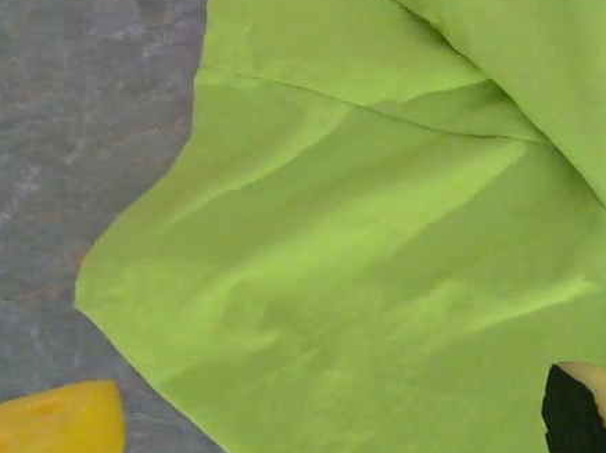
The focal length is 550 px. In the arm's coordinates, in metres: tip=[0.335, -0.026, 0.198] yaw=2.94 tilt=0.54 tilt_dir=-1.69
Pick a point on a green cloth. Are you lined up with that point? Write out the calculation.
Green cloth: at (390, 227)
Going straight down, the gripper lands at: (354, 290)
Gap right in the image ≈ 0.020 m
Gap up in the image ≈ 0.032 m
Image right, in the arm's axes = (cos(yaw), sin(yaw)) = (cos(2.94), sin(2.94)) = (-0.980, 0.200)
Image up, in the arm's axes = (-sin(yaw), cos(yaw)) = (-0.200, -0.980)
Move = gap right · image right + gap up · image up = 0.020 · (-0.980, 0.200) + 0.032 · (-0.200, -0.980) = (-0.026, -0.027) m
New position = tip + move = (0.335, -0.026) + (-0.026, -0.027) = (0.309, -0.053) m
Distance to move = √((-0.026)² + (-0.027)²) = 0.037 m
Lined up (within 0.02 m)? 0.037 ≥ 0.02, so no
